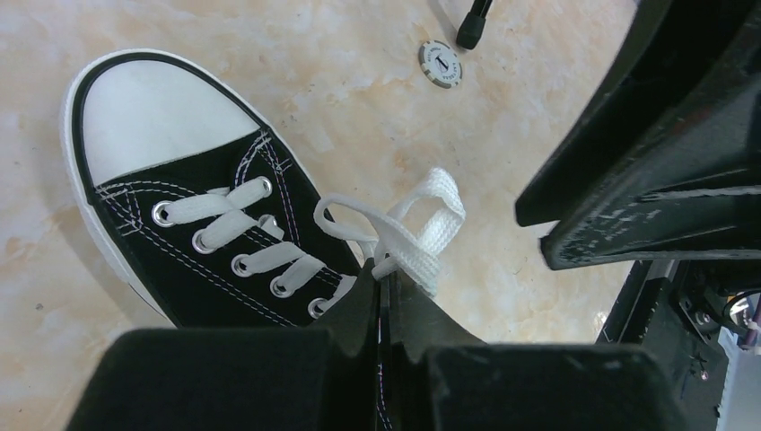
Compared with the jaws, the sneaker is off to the left.
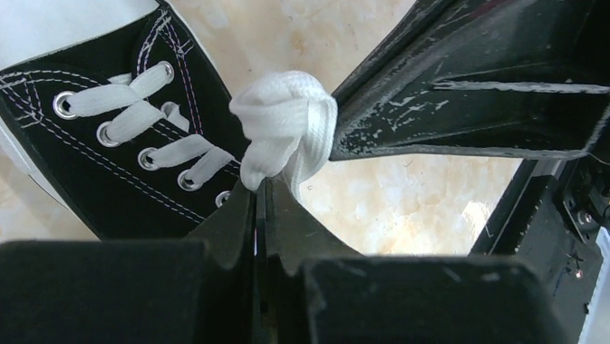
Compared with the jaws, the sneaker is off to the left.
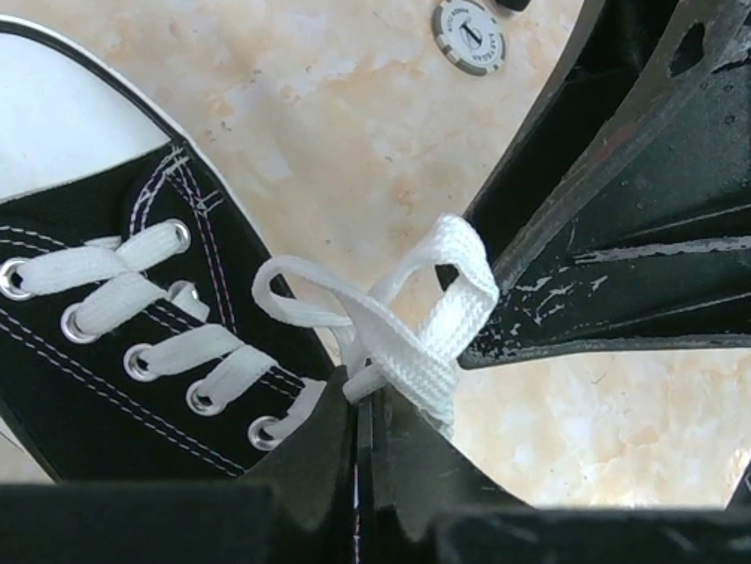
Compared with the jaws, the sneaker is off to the left.
